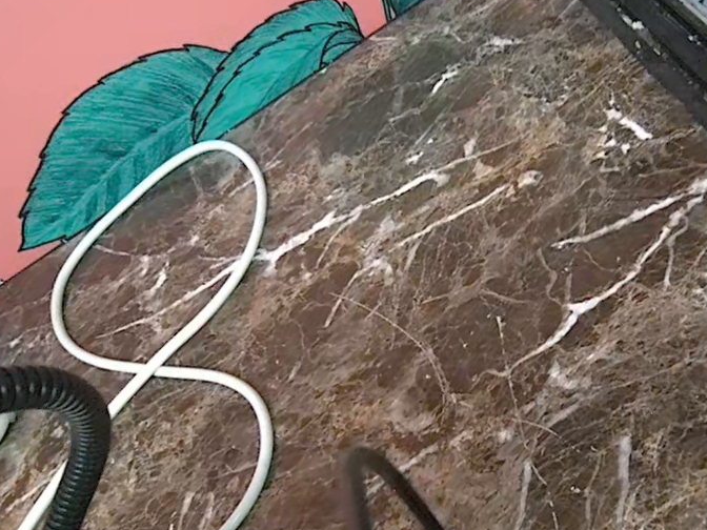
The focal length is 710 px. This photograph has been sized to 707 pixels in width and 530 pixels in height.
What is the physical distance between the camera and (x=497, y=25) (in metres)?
0.555

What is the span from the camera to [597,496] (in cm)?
32.9

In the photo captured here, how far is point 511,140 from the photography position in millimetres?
485

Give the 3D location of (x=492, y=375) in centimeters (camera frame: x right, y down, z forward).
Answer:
(8.1, 6.0, 39.6)

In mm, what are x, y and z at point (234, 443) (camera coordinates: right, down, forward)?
(-70, 106, 462)

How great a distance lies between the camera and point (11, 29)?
603mm

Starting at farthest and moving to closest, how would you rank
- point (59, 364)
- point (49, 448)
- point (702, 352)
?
point (59, 364)
point (49, 448)
point (702, 352)

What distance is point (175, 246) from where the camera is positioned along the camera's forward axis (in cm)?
59.2

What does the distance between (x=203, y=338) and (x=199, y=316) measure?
0.57 inches

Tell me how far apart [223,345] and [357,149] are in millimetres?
165

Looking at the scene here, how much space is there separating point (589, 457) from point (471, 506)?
0.221 ft

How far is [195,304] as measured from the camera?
1.800ft

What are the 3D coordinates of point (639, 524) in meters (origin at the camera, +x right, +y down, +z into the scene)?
(0.138, 0.117, 0.311)

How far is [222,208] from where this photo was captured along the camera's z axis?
590 millimetres

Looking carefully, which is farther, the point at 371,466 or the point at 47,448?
the point at 47,448

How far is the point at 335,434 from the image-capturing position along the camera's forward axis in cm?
42.9

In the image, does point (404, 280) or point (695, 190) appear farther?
point (404, 280)

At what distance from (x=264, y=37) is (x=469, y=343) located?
345 mm

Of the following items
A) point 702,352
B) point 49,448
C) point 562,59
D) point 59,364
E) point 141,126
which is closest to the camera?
point 702,352

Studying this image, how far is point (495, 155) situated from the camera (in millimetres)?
486

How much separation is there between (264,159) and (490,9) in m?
0.207

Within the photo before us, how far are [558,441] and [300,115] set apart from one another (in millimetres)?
350

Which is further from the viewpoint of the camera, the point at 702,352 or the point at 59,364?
the point at 59,364
